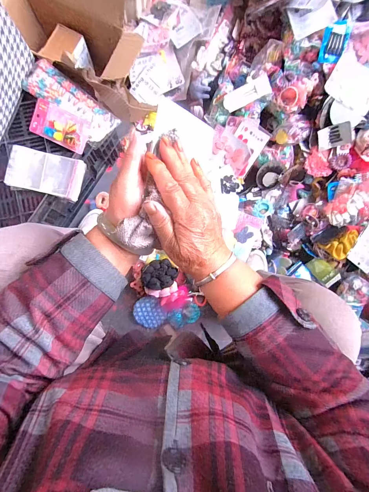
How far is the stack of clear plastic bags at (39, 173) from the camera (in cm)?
60.2
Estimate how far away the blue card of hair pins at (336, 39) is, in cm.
66.3
